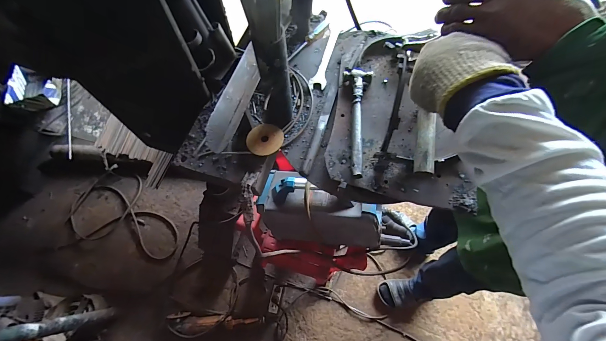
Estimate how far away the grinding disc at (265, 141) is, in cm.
56.1
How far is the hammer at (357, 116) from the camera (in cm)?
53.1
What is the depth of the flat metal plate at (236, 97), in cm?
50.9
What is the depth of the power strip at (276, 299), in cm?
115.9
